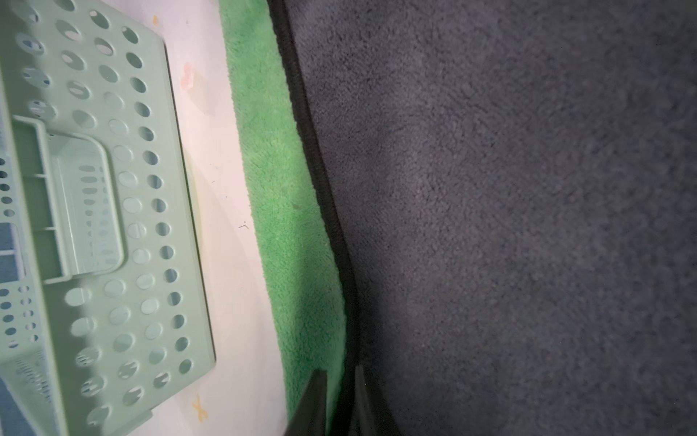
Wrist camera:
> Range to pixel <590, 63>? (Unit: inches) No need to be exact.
It's 3 inches away.
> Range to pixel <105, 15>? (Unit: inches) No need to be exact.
It's 6 inches away.
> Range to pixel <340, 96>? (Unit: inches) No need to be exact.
It's 4 inches away.
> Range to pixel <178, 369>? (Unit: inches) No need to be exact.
It's 7 inches away.
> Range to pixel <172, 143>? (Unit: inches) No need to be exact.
It's 7 inches away.
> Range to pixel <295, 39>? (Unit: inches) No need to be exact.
It's 4 inches away.
